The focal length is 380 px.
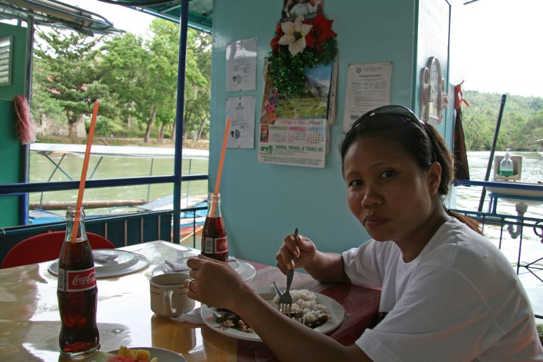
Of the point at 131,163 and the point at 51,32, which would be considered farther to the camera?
the point at 131,163

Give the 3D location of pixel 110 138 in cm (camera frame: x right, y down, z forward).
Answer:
(-848, -222, 1992)

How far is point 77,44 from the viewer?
55.6 ft

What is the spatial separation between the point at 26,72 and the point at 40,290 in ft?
16.1

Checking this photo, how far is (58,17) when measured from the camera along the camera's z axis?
4383mm

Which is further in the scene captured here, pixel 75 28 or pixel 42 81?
pixel 42 81

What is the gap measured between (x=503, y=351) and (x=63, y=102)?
19.9m

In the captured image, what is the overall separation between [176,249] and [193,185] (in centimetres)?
2356

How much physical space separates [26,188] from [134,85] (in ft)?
61.5

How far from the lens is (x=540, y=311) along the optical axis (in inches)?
126

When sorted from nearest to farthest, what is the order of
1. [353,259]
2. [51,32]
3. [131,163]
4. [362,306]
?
[362,306] → [353,259] → [51,32] → [131,163]

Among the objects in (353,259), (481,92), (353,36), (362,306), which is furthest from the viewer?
(481,92)

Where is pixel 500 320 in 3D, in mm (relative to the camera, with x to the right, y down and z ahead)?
(443, 271, 730)

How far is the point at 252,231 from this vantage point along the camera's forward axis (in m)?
3.37

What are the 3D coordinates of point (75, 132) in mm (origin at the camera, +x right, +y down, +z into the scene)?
(-9449, -2325, 18203)

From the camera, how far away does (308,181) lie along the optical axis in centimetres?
297

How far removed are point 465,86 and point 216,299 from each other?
4.06 metres

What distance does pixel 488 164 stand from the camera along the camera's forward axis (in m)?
4.19

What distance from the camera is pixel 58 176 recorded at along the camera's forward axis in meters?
19.5

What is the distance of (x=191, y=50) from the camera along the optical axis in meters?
20.8

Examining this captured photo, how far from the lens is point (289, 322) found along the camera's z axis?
2.66 ft

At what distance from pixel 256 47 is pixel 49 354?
2892 millimetres

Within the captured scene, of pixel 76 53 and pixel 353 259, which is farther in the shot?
pixel 76 53
